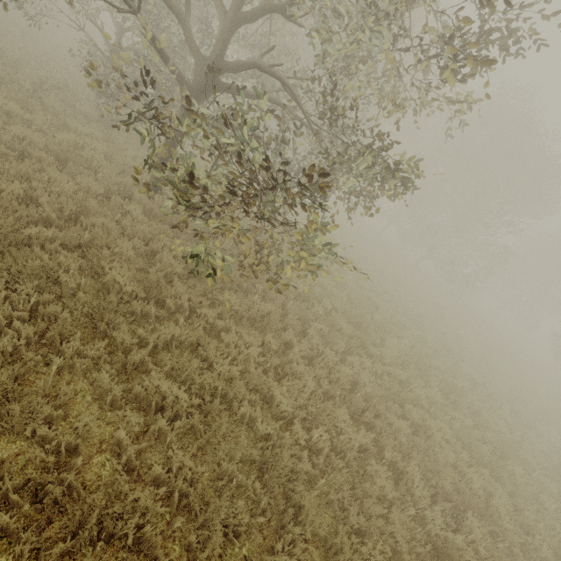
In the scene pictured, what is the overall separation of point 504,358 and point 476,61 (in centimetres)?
2155

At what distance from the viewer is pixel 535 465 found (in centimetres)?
921

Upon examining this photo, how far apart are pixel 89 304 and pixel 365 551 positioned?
5.65 meters

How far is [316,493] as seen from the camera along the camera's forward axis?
164 inches

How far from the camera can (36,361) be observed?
3764 mm

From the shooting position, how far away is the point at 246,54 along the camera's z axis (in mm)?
16328

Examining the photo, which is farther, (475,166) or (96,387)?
(475,166)

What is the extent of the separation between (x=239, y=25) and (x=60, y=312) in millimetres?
7555

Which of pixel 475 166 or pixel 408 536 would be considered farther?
pixel 475 166

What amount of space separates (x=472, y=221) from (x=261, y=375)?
2312 cm

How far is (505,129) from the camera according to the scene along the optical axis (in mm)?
20922

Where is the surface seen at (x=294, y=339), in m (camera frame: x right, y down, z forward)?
(0.37, 1.52, 7.21)

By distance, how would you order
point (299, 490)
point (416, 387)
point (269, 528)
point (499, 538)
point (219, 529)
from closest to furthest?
point (219, 529) → point (269, 528) → point (299, 490) → point (499, 538) → point (416, 387)

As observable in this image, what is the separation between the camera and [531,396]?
14.1 m

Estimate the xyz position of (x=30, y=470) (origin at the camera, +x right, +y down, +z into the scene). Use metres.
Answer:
(-2.70, 2.05, 3.03)

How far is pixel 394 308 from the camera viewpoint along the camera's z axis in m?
14.3

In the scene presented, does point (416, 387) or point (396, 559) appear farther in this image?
point (416, 387)

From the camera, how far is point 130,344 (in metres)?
4.84

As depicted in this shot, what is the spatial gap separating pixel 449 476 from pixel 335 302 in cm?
562

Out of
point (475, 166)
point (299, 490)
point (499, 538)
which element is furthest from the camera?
point (475, 166)

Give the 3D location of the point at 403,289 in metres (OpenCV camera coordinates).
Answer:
(7.88, 0.59, 17.94)

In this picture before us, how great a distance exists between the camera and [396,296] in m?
16.3
